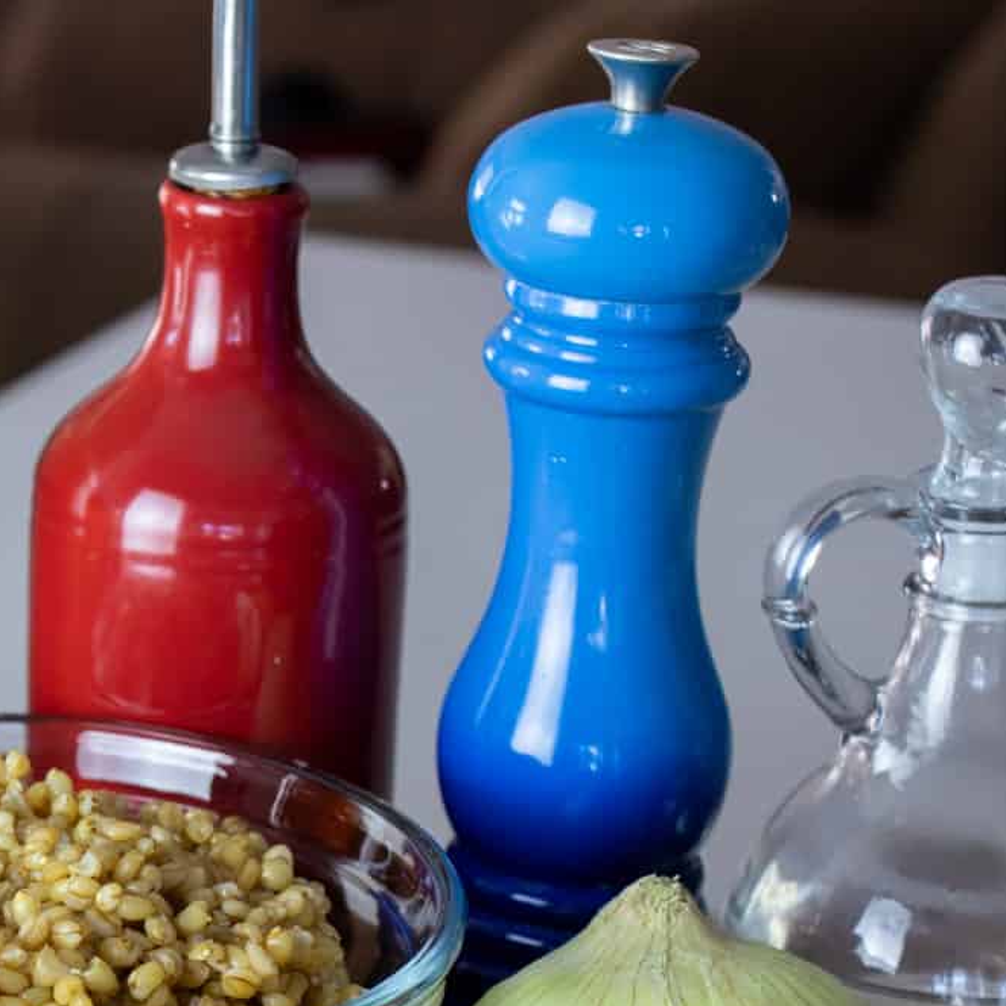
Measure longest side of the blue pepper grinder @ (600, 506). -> Around 18.5 cm
